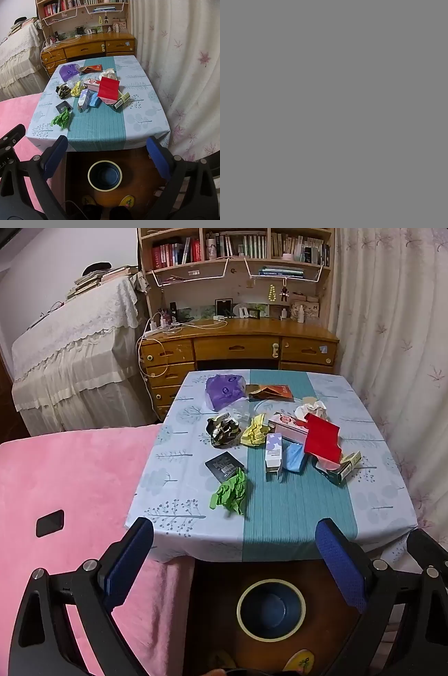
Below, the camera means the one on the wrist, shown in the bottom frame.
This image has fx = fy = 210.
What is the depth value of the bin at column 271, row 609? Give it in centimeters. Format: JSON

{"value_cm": 73.8}

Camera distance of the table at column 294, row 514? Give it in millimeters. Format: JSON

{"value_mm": 392}

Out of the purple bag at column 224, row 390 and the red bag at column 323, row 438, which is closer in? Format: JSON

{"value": "red bag"}

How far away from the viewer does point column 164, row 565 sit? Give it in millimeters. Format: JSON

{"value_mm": 487}

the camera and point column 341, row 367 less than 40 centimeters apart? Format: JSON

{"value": false}

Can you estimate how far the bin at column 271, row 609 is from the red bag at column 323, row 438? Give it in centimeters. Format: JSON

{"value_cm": 78.7}

